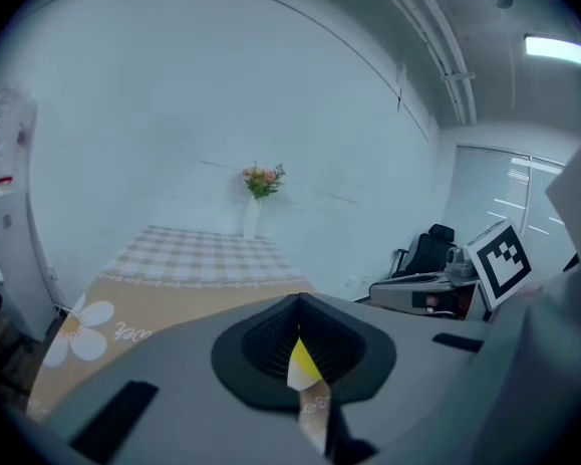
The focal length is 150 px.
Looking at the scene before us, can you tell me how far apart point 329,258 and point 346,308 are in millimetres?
1070

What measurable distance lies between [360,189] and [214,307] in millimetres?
1101

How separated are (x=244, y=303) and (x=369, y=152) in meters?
1.186

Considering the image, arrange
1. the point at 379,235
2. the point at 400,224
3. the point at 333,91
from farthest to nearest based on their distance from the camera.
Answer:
the point at 400,224, the point at 379,235, the point at 333,91

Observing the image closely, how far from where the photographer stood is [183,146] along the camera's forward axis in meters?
0.506

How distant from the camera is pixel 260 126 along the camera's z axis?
0.609 m

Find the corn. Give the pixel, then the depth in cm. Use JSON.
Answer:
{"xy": [302, 363], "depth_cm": 22.7}

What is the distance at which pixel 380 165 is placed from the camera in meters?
1.039

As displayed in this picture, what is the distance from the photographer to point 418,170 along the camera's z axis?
1.384m

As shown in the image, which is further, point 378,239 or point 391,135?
point 378,239

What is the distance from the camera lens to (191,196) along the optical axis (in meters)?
0.594

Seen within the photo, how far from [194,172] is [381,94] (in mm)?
1440

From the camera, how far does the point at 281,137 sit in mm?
668

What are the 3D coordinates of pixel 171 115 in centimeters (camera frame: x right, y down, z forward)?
(-50.4, -47.7, 43.4)

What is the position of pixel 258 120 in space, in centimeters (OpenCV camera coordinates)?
(-15.2, -52.1, 59.4)

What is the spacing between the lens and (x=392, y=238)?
1494 millimetres

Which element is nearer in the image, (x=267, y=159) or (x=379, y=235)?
(x=267, y=159)

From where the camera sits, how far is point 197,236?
1.985ft
